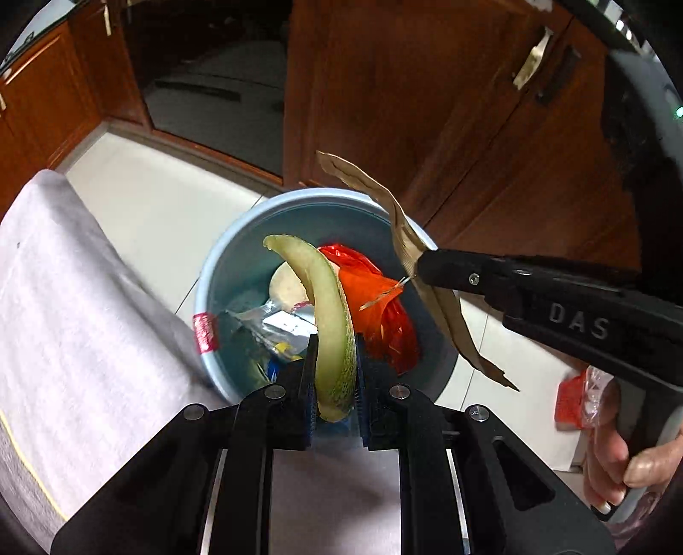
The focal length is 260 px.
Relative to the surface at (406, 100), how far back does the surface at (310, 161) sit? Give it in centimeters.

22.2

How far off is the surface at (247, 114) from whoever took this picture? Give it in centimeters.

49.5

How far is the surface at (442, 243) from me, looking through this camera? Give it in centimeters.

58.0

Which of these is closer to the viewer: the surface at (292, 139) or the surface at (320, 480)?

surface at (320, 480)

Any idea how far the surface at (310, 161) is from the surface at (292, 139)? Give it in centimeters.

6.9

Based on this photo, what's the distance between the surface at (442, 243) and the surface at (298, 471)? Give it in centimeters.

57.1

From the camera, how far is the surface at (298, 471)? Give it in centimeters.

11.4

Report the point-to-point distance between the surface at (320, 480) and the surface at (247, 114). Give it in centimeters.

64.6

